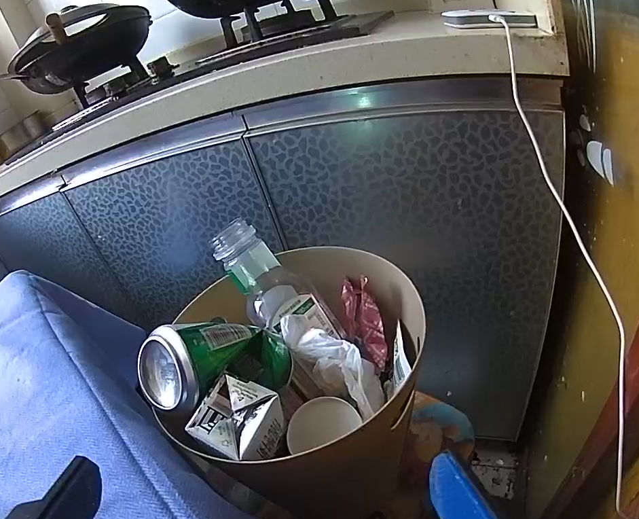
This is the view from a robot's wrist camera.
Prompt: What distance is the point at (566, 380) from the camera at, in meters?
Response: 0.468 m or so.

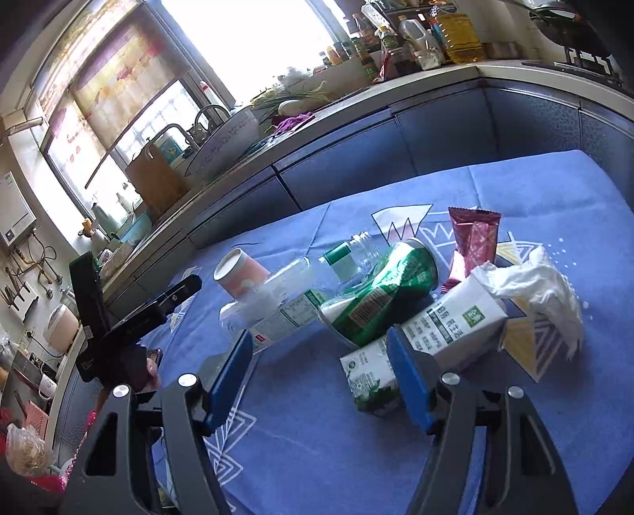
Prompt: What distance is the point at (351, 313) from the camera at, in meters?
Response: 0.198 m or so.

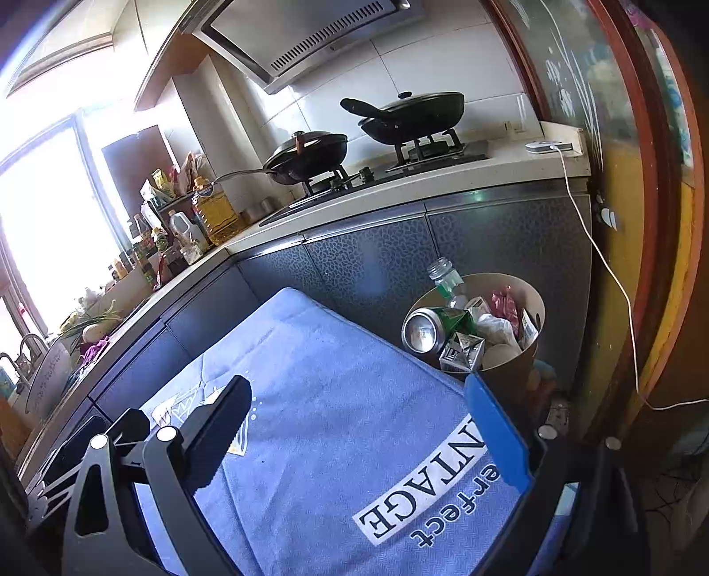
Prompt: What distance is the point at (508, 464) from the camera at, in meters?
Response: 0.065 m or so.

